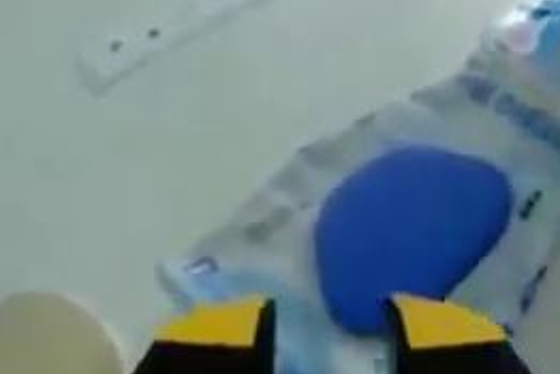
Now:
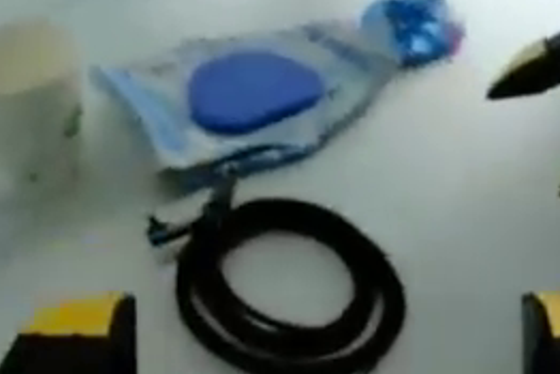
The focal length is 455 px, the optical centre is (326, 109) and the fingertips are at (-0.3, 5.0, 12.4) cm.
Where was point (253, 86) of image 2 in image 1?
[412, 224]
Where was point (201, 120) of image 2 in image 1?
[345, 318]
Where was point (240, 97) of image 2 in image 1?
[396, 251]
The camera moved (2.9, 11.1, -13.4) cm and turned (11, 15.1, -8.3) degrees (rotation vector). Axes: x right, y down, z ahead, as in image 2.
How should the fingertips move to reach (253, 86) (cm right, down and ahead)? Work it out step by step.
Match in image 1: (412, 224)
Lens distortion: small
Without the rotation = (412, 224) rotated by (-11, -15.1, 8.3) degrees = (268, 325)
Shift in y = 325 - 86 = 239 px
Pixels from centre = 325 - 109 = 216 px
Depth = (focal length * move down - pixels from centre * move ahead) / shift = (455 * 11.1 - 216 * (-13.4)) / 239 = (5050.5 - (-2894.4)) / 239 = 7944.9 / 239 = 33.2 cm
Right of the camera = (x - centre x) * depth / focal length = (253 - 326) * 33.2 / 455 = -5.3 cm
Down from the camera = (y - centre y) * depth / focal length = (86 - 109) * 33.2 / 455 = -1.7 cm
From the fingertips = (right, down, depth) - fingertips = (-5.3, -1.7, 33.2) - (-0.3, 5.0, 12.4) = (-5.0, -6.7, 20.8) cm
Is that point where the fingertips would close? no
